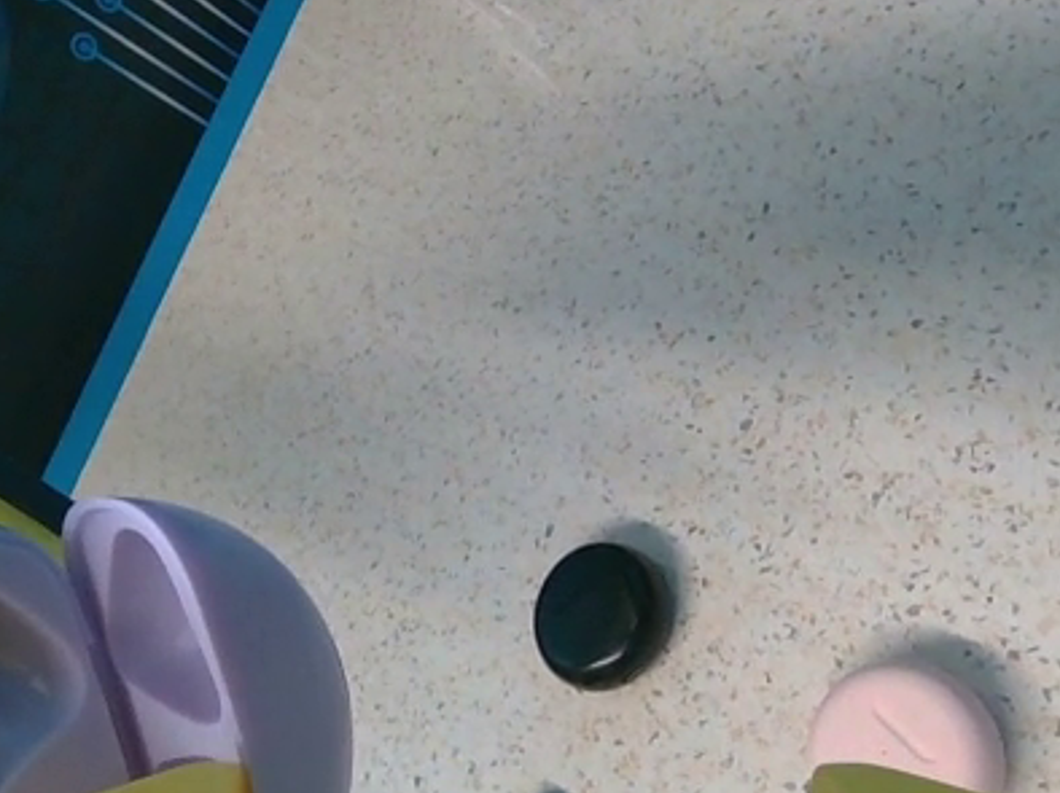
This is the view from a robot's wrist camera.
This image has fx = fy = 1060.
> Which is closer: the open lid at (x=230, y=686), the shut pink case at (x=907, y=727)?
the open lid
> Estimate depth: the shut black case at (x=598, y=616). Answer in inches.
roughly 13.4 inches
> I'd like to know the width of the shut black case at (x=598, y=616). Answer in inches.
roughly 1.8 inches
